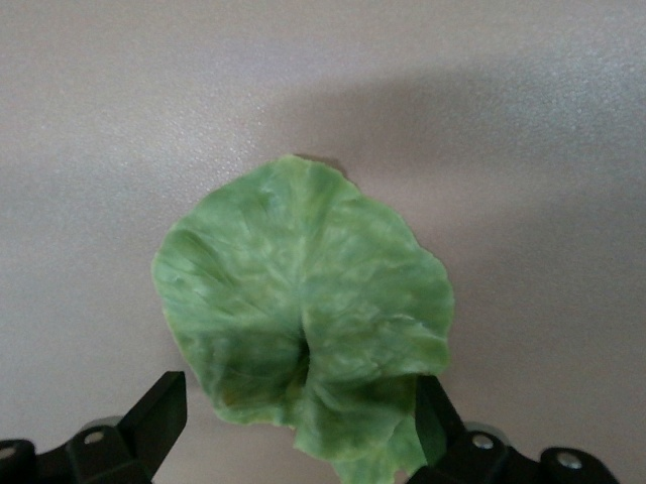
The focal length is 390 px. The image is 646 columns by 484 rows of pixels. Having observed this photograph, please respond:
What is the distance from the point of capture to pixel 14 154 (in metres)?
0.14

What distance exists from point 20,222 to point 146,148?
0.203 ft

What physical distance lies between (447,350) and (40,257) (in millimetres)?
164

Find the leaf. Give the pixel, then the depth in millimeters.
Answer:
(304, 324), 144 millimeters

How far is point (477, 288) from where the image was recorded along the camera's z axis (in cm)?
14.5

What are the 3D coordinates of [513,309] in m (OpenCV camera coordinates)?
(0.070, 0.024, 0.146)

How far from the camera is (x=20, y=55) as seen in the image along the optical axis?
13.6cm

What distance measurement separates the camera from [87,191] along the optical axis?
0.481 ft

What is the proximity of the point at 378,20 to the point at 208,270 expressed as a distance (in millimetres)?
104

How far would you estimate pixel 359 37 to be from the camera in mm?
127

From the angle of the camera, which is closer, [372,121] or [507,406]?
[372,121]

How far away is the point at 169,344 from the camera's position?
16.1 cm

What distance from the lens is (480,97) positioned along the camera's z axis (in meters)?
0.13

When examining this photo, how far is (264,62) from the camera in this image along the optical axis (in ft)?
0.43

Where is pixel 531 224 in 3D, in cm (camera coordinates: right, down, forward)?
(7.3, -0.8, 13.8)

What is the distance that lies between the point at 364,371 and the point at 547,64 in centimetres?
12.0

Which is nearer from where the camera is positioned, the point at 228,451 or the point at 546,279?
the point at 546,279
